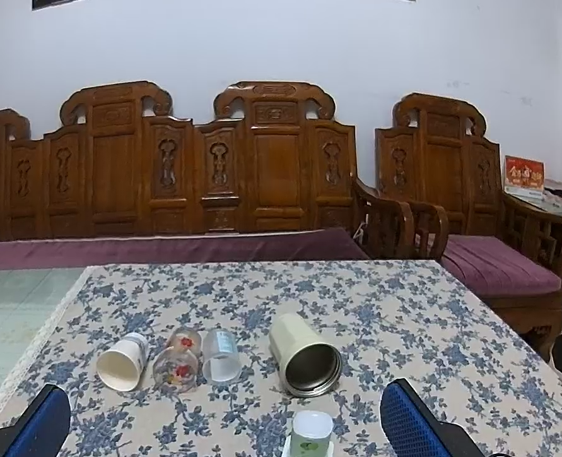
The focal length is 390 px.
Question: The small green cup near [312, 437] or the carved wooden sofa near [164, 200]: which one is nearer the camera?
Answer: The small green cup

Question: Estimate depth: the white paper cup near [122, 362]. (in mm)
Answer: 507 mm

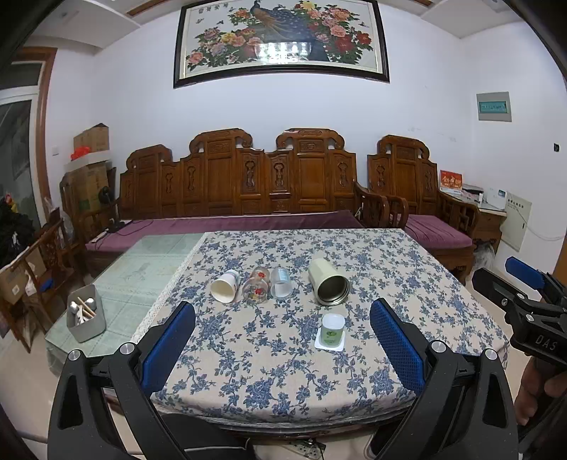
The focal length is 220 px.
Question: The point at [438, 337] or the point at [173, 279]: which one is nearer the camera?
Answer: The point at [438, 337]

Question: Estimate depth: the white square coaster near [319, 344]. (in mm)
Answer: 428 mm

